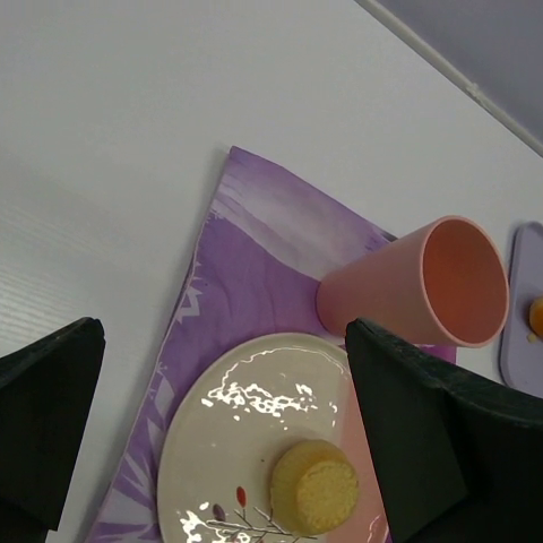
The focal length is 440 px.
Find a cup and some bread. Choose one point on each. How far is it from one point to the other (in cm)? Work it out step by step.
Cup: pixel (446, 289), depth ≈ 33.7 cm
Bread: pixel (315, 487), depth ≈ 29.9 cm
Difference in the image plane ≈ 17.1 cm
Depth difference = 33.7 - 29.9 = 3.8 cm
Total distance = √(difference in the image plane² + depth difference²) = √(17.1² + 3.8²) = 17.5 cm
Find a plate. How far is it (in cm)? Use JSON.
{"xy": [279, 390], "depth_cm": 34.2}
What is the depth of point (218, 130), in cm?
37.3
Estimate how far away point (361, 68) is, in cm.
47.1
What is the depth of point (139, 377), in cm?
30.4
